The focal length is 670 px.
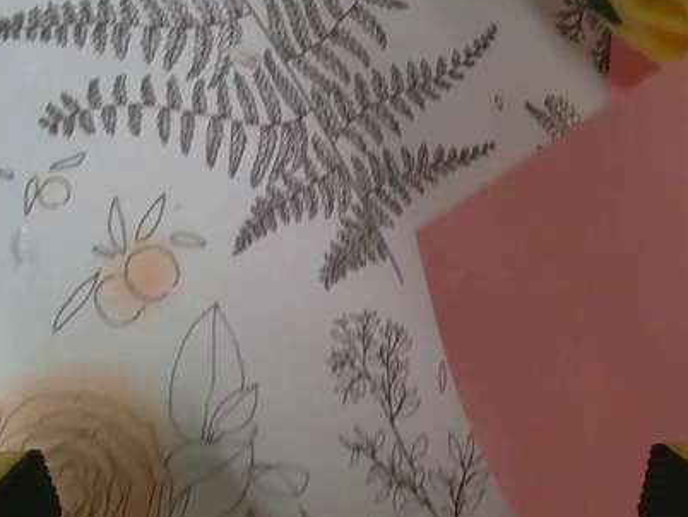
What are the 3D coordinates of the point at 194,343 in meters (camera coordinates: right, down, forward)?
(-0.029, 0.016, 0.131)

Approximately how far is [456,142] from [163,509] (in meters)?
0.095

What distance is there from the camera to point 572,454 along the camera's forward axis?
0.442 ft

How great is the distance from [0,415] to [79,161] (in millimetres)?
50

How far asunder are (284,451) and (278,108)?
2.73 inches

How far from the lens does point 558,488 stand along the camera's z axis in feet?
0.448

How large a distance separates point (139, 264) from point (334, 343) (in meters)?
0.042

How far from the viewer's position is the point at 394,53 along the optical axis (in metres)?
0.147

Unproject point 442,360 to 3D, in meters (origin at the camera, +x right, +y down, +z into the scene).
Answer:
(0.020, 0.021, 0.139)

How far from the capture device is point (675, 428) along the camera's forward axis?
0.451 ft

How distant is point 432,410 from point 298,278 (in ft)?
0.125

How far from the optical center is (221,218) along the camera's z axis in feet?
0.442

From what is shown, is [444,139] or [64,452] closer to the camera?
[64,452]

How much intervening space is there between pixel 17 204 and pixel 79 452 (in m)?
0.048

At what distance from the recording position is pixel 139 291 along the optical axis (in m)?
0.130

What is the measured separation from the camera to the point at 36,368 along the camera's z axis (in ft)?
0.409

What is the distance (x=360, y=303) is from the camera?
138 mm

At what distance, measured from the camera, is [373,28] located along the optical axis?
0.147 m

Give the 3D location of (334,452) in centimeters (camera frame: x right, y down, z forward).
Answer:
(-0.2, 3.8, 13.3)
